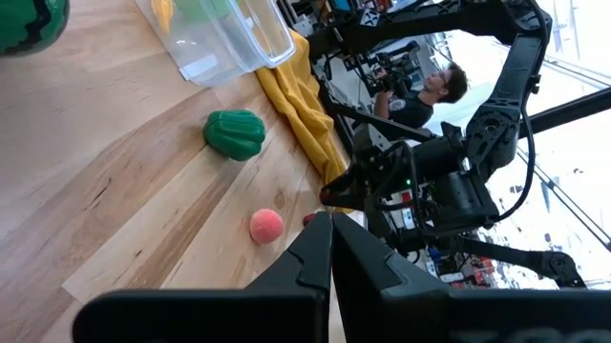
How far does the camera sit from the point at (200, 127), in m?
Looks like 0.287 metres.
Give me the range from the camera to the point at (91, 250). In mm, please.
167 millimetres, roughly.
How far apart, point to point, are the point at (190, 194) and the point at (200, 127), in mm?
Just about 72 millimetres.
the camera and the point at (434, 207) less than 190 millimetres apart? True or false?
False.
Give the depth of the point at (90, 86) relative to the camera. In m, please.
That's 0.197 metres.
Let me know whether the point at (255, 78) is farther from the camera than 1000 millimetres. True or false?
False.
